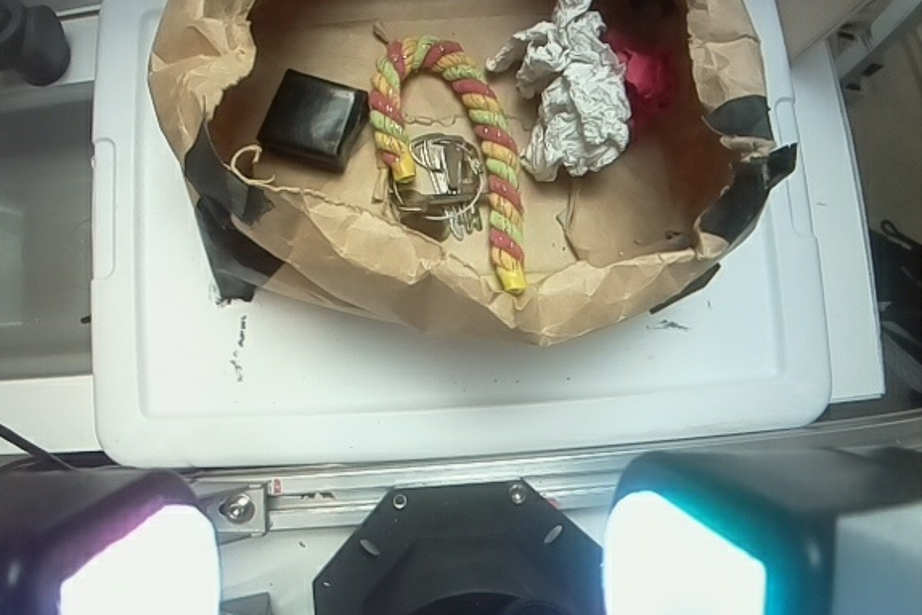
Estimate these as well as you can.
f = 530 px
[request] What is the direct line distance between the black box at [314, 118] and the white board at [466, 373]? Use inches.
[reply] 6.2
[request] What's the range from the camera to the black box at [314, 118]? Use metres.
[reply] 0.277
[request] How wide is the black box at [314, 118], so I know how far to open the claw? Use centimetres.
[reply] 4.9
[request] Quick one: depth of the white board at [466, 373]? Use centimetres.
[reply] 28.7
